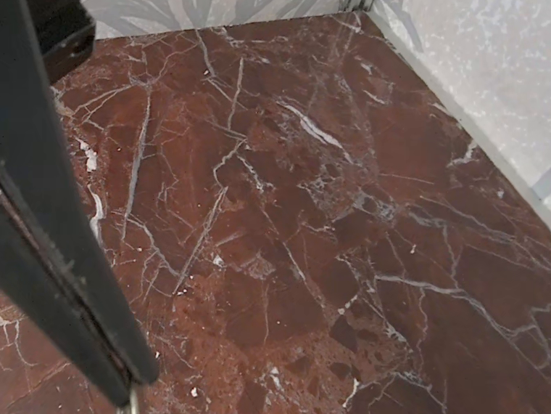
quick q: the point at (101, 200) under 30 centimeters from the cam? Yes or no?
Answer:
No.
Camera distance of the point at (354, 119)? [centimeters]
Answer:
67.4 centimeters.
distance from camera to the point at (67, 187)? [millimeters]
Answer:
83 millimeters.
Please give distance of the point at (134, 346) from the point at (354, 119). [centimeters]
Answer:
60.9 centimeters.
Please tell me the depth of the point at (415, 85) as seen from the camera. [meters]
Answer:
0.741 meters.
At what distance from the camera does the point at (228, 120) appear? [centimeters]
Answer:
62.3 centimeters.
